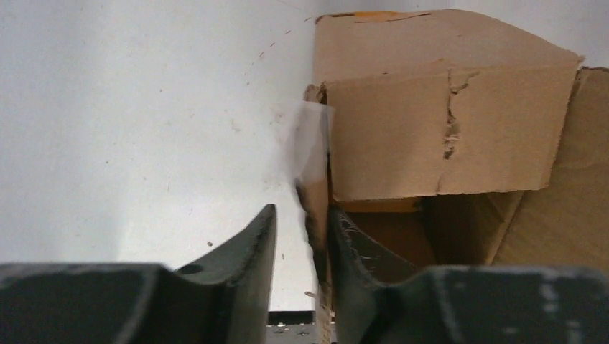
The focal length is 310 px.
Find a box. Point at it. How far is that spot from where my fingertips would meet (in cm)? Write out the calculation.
Where the fingertips would meet: at (301, 209), depth ≈ 14.9 cm
Box: at (447, 85), depth ≈ 11.2 cm
Ahead = object depth - fingertip depth = 11.2 - 14.9 = -3.7 cm
Right of the fingertips ≈ 5.3 cm
Down from the fingertips ≈ -4.9 cm
Total distance = √(ahead² + right² + down²) = √((-3.7)² + 5.3² + (-4.9)²) = 8.1 cm
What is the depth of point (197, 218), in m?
0.279
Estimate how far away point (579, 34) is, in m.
0.378
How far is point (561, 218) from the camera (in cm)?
12.9
